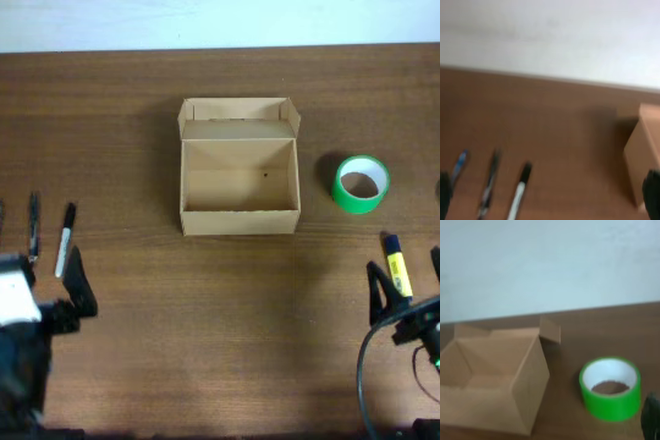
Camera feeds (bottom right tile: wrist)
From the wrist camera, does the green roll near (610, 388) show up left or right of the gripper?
right
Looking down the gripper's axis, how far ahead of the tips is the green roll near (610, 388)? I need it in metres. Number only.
0.22
